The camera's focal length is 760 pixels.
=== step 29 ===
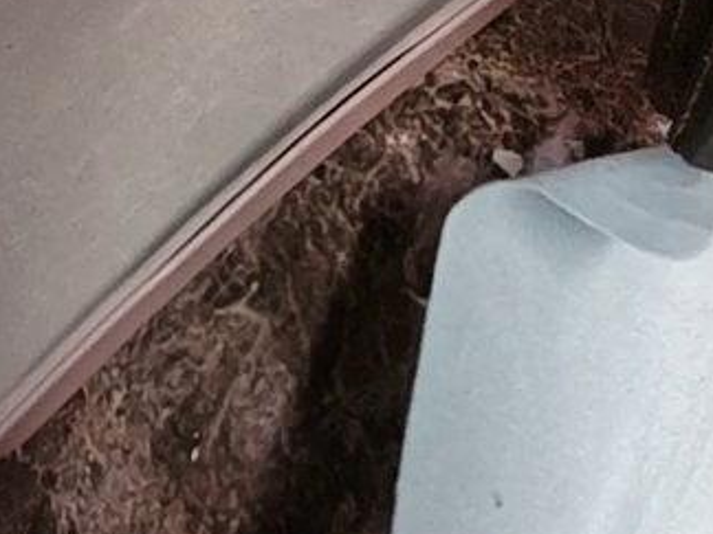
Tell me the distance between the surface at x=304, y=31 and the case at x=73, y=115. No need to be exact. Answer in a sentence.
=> The distance is about 5 cm.
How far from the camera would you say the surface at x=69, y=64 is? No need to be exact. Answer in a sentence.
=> It's 14 cm away.
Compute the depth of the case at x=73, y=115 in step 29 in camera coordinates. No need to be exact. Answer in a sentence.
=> It's about 13 cm away.
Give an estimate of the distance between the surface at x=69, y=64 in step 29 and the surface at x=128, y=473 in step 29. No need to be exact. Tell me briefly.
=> Looks like 8 cm.
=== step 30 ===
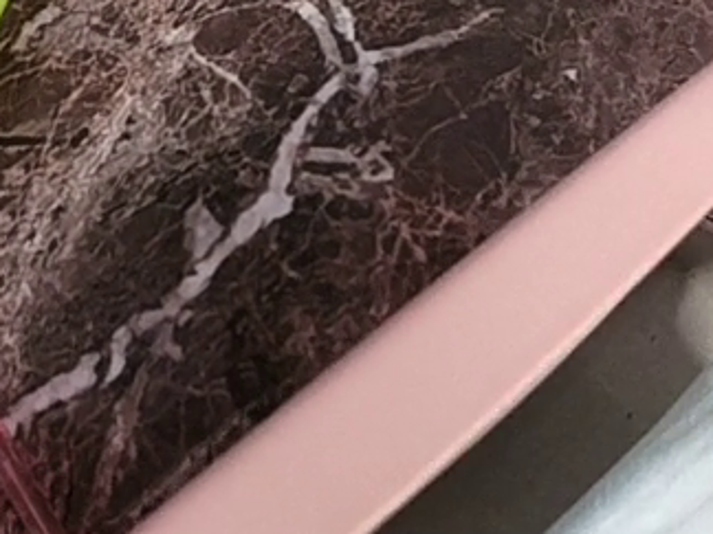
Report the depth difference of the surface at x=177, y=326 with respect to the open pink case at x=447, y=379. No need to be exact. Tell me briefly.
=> 8 cm behind.
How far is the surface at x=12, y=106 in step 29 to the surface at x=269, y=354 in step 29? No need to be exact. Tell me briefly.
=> ~7 cm
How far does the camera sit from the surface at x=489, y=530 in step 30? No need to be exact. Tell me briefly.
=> Close to 15 cm.
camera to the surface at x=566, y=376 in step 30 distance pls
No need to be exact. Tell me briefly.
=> Maybe 17 cm.
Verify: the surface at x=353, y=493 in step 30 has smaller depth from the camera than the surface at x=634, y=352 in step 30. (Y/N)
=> Y.
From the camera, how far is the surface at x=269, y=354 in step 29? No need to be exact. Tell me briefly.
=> Looks like 13 cm.
